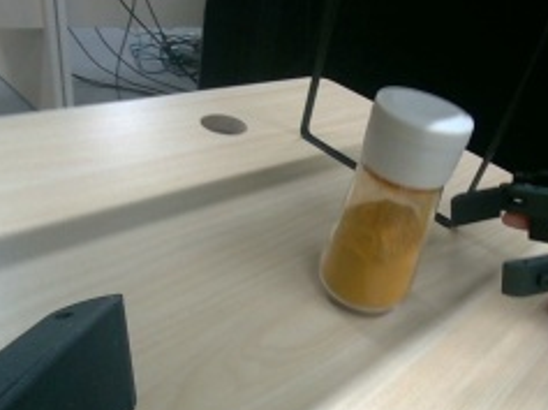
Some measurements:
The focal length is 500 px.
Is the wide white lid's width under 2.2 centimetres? Nope
